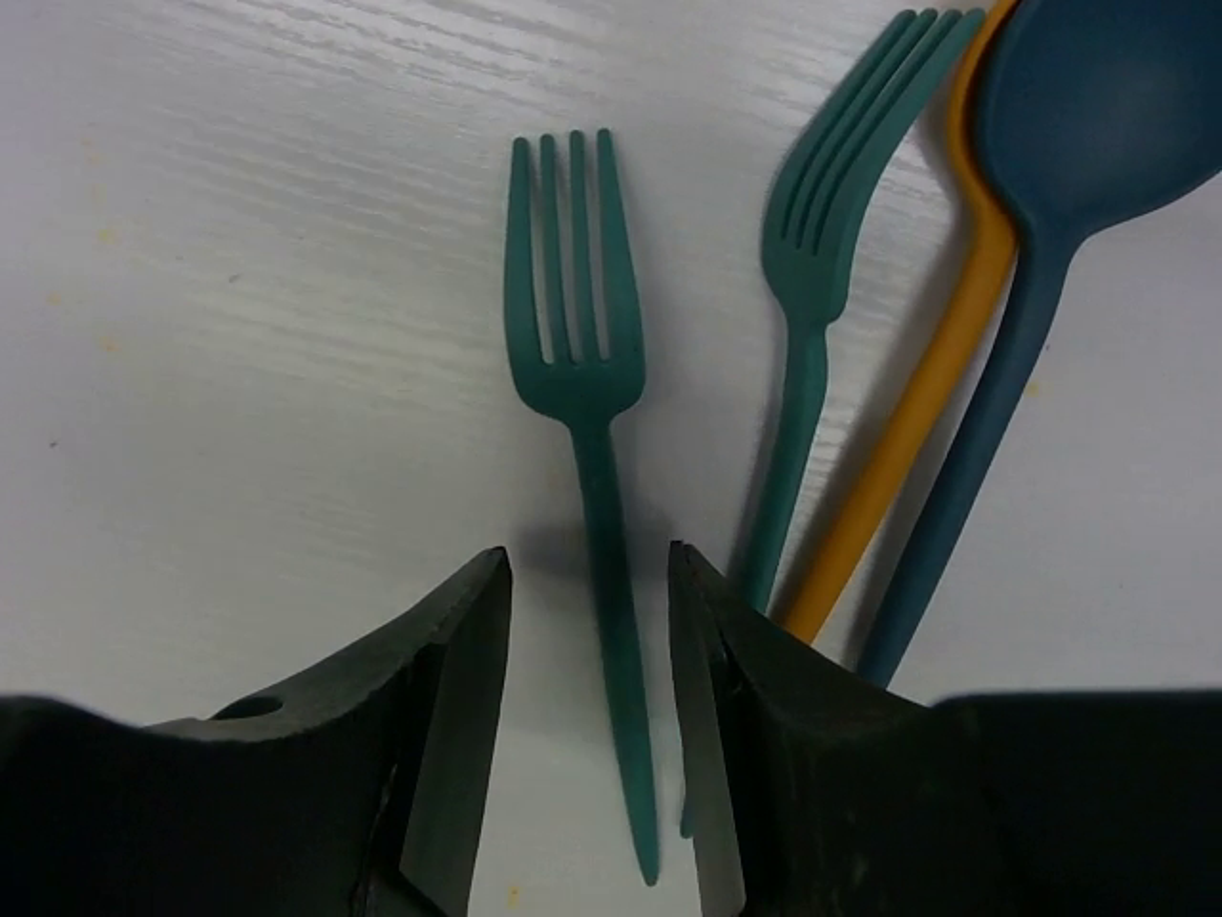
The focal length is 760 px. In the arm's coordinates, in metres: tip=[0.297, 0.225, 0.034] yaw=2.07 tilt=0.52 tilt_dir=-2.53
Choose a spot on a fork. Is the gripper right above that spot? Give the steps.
Fork: pixel (583, 386)
Where the gripper would land: (589, 553)
Error right in the image ≈ 0.001 m
Error up in the image ≈ 0.037 m
Image right, in the arm's axes = (cos(yaw), sin(yaw)) = (cos(2.07), sin(2.07)) = (-0.479, 0.878)
Image up, in the arm's axes = (-sin(yaw), cos(yaw)) = (-0.878, -0.479)
Move = error right × image right + error up × image up = 0.001 × (-0.479, 0.878) + 0.037 × (-0.878, -0.479) = (-0.033, -0.017) m
New position = tip + move = (0.297, 0.225) + (-0.033, -0.017) = (0.264, 0.208) m
Distance to move = √((-0.033)² + (-0.017)²) = 0.037 m
Lined up (within 0.02 m)? 0.037 ≥ 0.02, so no
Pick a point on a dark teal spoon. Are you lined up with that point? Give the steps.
Dark teal spoon: pixel (1096, 132)
Where the gripper would land: (589, 553)
Error right in the image ≈ 0.077 m
Error up in the image ≈ 0.076 m
Image right, in the arm's axes = (cos(yaw), sin(yaw)) = (cos(2.07), sin(2.07)) = (-0.479, 0.878)
Image up, in the arm's axes = (-sin(yaw), cos(yaw)) = (-0.878, -0.479)
Move = error right × image right + error up × image up = 0.077 × (-0.479, 0.878) + 0.076 × (-0.878, -0.479) = (-0.104, 0.031) m
New position = tip + move = (0.297, 0.225) + (-0.104, 0.031) = (0.193, 0.256) m
Distance to move = √((-0.104)² + 0.031²) = 0.109 m
Lined up (within 0.02 m)? 0.109 ≥ 0.02, so no
